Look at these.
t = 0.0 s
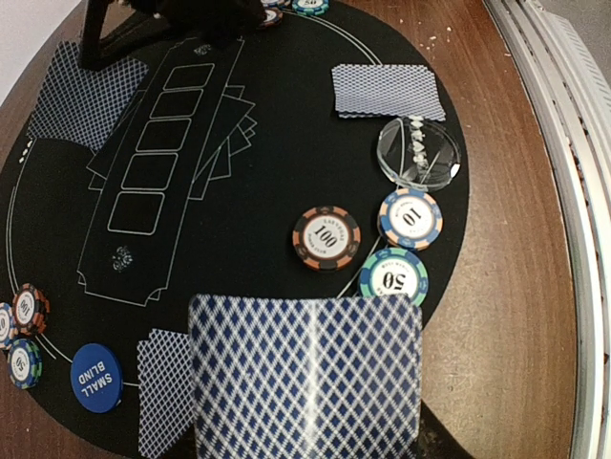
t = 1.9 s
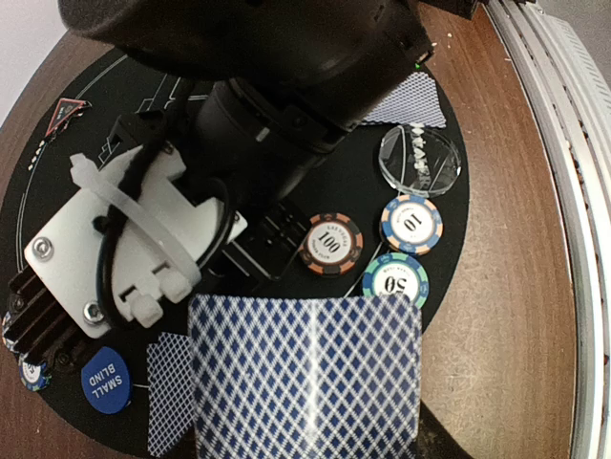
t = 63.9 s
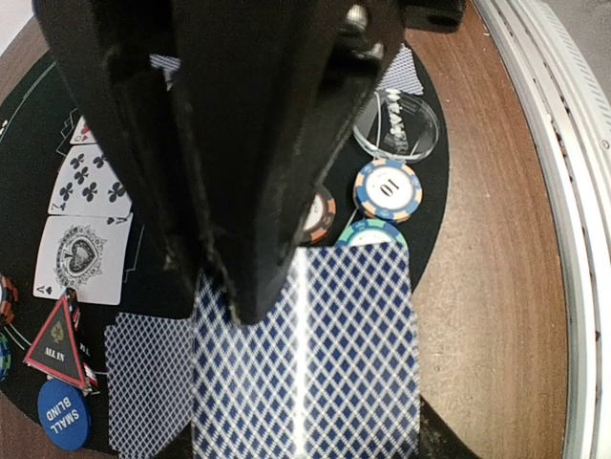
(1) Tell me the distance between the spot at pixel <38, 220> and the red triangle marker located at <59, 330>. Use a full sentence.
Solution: A string stretched from the spot at pixel <38, 220> to the red triangle marker located at <59, 330> would measure 98 millimeters.
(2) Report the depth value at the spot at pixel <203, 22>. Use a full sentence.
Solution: Relative to the camera, the spot at pixel <203, 22> sits at a depth of 28 millimeters.
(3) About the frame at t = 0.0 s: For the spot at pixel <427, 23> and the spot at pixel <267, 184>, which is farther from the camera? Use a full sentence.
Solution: Ranking the spot at pixel <427, 23> and the spot at pixel <267, 184> by depth, the farther comes out as the spot at pixel <427, 23>.
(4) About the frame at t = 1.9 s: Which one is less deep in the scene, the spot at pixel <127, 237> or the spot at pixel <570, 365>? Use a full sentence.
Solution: In the comparison between the spot at pixel <127, 237> and the spot at pixel <570, 365>, the closer to the camera is the spot at pixel <127, 237>.
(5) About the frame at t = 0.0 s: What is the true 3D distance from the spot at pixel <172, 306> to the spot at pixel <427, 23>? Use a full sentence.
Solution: The spot at pixel <172, 306> and the spot at pixel <427, 23> sit about 360 millimeters from each other.
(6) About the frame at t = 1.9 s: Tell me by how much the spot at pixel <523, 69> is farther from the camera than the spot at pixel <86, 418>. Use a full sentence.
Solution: Relative to the spot at pixel <86, 418>, the spot at pixel <523, 69> is further back by 94 millimeters.
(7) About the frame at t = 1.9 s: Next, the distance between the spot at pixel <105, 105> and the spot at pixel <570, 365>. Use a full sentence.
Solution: The vector from the spot at pixel <105, 105> to the spot at pixel <570, 365> has a length of 483 millimeters.
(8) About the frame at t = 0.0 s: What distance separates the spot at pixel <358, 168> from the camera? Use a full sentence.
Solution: Measured from the camera, the spot at pixel <358, 168> is 214 millimeters away.
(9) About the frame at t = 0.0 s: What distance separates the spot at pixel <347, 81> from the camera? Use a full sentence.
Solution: The camera depth at the spot at pixel <347, 81> is 241 millimeters.
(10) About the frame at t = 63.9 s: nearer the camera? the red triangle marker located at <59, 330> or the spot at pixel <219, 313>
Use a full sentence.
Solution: Of the red triangle marker located at <59, 330> and the spot at pixel <219, 313>, the camera is closer to the spot at pixel <219, 313>.
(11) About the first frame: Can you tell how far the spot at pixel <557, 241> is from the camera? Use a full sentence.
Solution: The spot at pixel <557, 241> has a depth from the camera of 191 millimeters.
